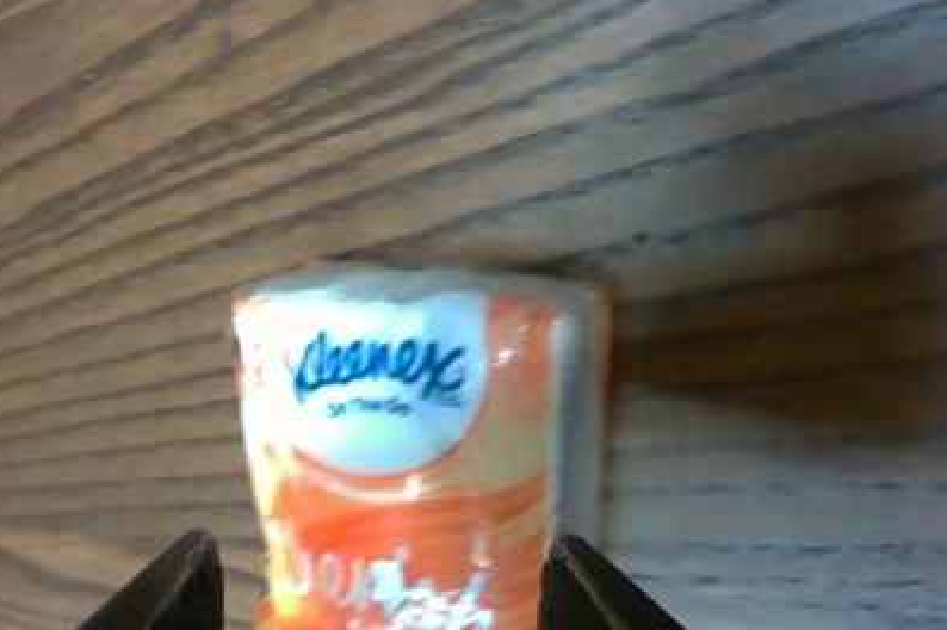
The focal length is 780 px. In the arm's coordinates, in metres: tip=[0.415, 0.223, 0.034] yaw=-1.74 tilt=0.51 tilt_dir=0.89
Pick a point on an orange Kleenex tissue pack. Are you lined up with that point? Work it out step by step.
Orange Kleenex tissue pack: at (423, 371)
Where the gripper would land: (417, 530)
Gap right in the image: about 0.000 m
Gap up in the image: about 0.023 m
Image right, in the arm's axes = (cos(yaw), sin(yaw)) = (cos(-1.74), sin(-1.74)) = (-0.168, -0.986)
Image up, in the arm's axes = (-sin(yaw), cos(yaw)) = (0.986, -0.168)
Move = gap right * image right + gap up * image up = 0.000 * (-0.168, -0.986) + 0.023 * (0.986, -0.168) = (0.023, -0.004) m
Goal = tip + move = (0.415, 0.223) + (0.023, -0.004) = (0.438, 0.219) m
Length of the move = sqrt(0.023^2 + (-0.004)^2) = 0.023 m
Lined up (within 0.02 m)? 0.023 >= 0.02, so no
